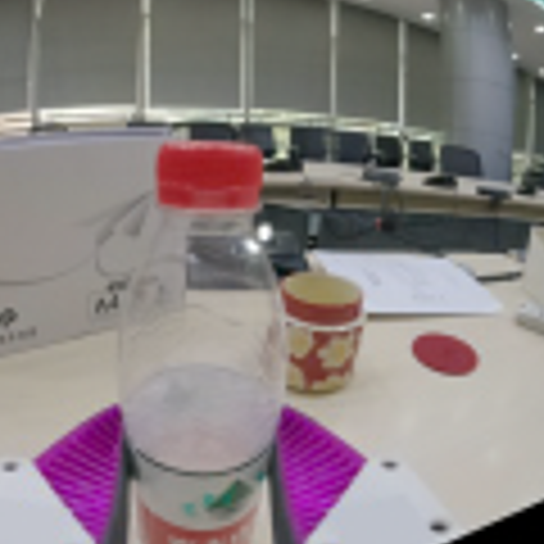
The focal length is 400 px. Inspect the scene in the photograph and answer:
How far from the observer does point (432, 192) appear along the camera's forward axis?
74.37 inches

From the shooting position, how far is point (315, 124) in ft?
17.700

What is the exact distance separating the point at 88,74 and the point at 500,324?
16.543 feet

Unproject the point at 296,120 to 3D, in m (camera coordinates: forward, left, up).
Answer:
(5.278, -0.404, 2.108)

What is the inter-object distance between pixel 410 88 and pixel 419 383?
6531mm

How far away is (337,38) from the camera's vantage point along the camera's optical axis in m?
5.037

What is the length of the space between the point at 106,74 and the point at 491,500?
204.49 inches

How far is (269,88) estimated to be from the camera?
4994 millimetres

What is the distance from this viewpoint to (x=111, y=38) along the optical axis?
13.127 feet

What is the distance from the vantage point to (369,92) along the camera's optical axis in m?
5.504

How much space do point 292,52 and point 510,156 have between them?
3220 millimetres

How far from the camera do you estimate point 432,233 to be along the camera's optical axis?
2.020 m

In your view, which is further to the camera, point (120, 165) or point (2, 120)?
point (2, 120)

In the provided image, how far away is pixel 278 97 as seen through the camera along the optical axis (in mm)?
5080

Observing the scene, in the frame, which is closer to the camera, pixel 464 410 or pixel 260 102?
pixel 464 410

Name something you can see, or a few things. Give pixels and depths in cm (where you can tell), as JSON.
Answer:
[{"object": "counter", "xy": [464, 383], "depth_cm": 38.4}, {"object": "white box", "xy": [43, 256], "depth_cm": 34.4}, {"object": "water bottle", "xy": [201, 383]}, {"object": "small cup", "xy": [324, 328], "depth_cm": 33.5}]

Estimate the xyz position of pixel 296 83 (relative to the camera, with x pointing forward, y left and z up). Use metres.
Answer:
(5.092, -0.428, 2.595)
